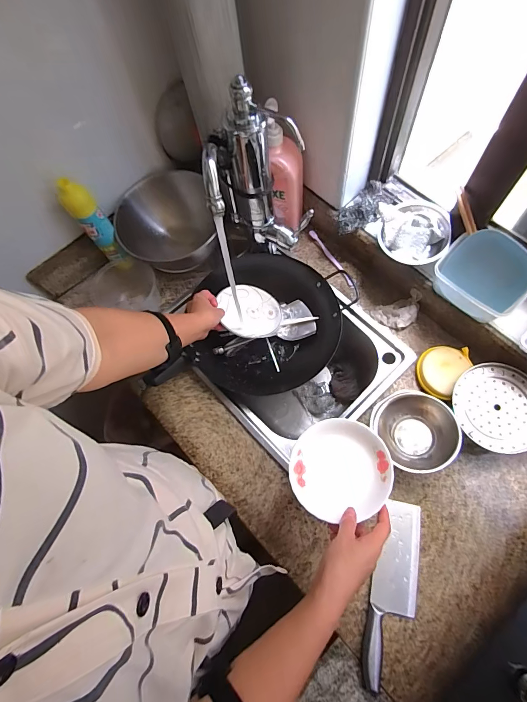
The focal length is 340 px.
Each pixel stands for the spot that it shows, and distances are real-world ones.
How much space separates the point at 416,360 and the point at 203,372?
1.488ft

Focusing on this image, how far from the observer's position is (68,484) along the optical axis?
23.2 centimetres

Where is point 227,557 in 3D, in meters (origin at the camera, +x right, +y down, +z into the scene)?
(-0.041, 0.256, 0.406)

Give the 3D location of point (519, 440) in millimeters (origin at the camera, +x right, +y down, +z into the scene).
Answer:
(471, 166, 570)

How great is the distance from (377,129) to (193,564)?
77.9cm

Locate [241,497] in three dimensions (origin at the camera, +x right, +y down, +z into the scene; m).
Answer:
(-0.036, 0.281, 0.630)

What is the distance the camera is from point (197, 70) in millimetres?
642

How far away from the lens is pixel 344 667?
50.3cm

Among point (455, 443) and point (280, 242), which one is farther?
point (280, 242)

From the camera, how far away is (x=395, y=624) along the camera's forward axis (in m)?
0.524

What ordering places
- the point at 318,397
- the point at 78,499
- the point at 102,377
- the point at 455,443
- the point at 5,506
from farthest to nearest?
the point at 318,397 > the point at 455,443 > the point at 102,377 > the point at 78,499 > the point at 5,506

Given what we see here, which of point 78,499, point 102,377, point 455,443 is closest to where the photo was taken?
point 78,499

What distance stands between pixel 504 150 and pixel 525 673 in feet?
2.525

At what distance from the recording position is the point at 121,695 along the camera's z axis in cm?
20.6

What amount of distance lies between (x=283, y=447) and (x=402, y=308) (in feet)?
1.309

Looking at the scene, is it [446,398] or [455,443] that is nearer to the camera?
[455,443]

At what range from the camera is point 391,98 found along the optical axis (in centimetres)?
62.2

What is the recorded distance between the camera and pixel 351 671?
50.3cm

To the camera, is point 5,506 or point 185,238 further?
point 185,238

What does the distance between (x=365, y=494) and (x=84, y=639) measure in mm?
387

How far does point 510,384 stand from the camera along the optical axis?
61.3cm

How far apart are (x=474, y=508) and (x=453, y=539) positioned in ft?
0.231

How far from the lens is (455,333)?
683 mm
